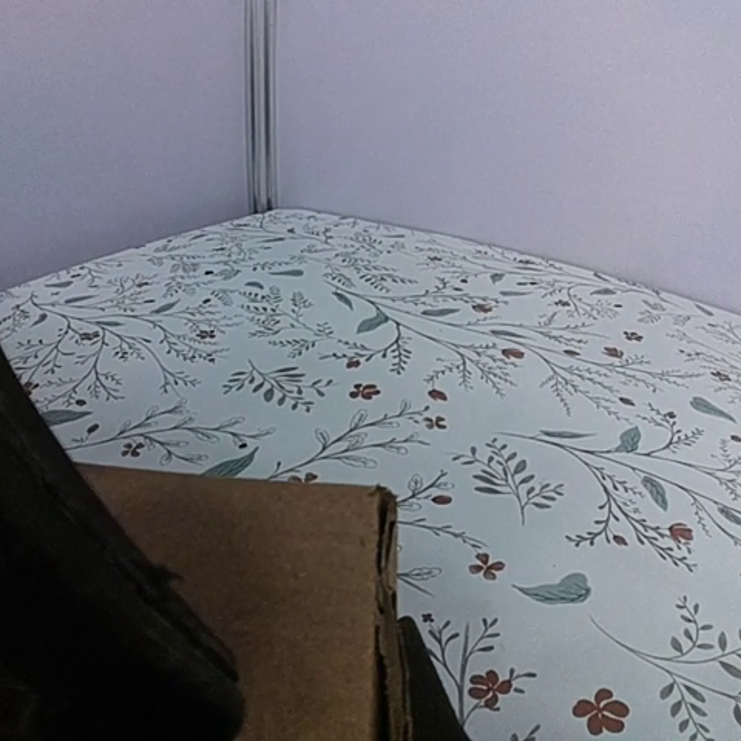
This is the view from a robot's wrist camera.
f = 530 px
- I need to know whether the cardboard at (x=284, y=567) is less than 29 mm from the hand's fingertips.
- No.
